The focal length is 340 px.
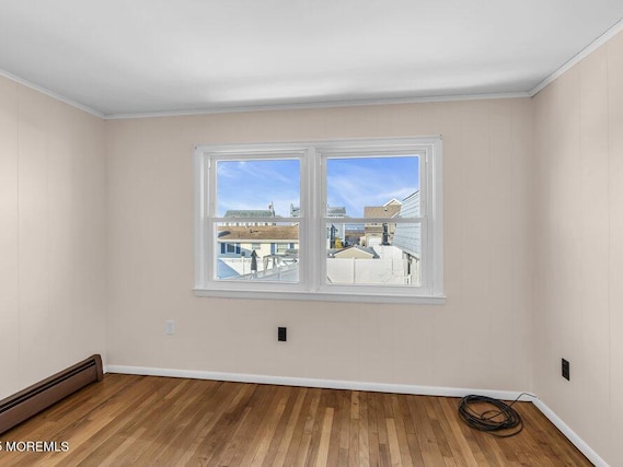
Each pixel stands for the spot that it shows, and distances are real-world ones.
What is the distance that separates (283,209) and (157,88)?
1.36 m

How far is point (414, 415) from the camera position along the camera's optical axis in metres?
2.48

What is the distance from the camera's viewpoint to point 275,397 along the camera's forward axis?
8.98ft

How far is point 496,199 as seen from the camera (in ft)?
8.85

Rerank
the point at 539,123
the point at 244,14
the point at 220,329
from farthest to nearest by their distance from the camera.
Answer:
1. the point at 220,329
2. the point at 539,123
3. the point at 244,14

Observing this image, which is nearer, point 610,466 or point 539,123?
point 610,466

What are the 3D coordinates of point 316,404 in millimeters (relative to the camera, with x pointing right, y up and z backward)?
(41, -1305, -2633)

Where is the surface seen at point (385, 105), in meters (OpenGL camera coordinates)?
(0.61, 1.05, -2.82)

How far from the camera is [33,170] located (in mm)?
2541

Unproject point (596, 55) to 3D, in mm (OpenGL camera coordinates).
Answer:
(1619, 1015, -1963)

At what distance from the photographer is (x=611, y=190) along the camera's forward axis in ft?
6.07

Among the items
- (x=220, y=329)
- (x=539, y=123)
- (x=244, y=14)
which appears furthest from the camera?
(x=220, y=329)

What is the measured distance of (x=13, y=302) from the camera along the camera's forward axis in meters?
2.40

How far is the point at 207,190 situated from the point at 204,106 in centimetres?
73

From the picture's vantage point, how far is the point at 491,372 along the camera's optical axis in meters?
2.71

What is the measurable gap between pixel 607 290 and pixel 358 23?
196 centimetres

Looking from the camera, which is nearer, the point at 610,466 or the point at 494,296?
the point at 610,466

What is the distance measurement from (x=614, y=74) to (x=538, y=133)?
2.50 feet

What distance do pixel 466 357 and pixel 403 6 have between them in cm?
247

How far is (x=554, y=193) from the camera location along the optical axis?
7.80ft

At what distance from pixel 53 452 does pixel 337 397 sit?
1.88 meters

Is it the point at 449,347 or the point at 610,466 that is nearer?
the point at 610,466

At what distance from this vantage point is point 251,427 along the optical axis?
2.32 meters
